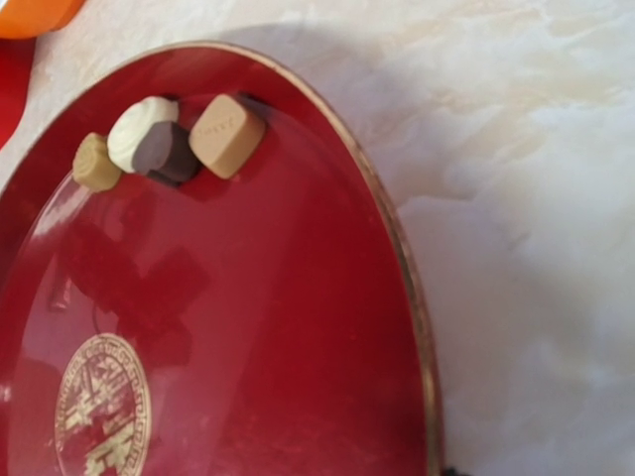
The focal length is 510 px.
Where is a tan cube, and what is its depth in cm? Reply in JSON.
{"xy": [228, 133], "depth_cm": 17.1}
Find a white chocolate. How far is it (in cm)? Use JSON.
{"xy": [131, 128], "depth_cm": 20.7}
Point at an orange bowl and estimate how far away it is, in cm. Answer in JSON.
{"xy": [30, 19], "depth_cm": 31.8}
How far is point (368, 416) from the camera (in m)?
0.12
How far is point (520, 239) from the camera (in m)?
0.12
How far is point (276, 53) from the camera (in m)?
0.19
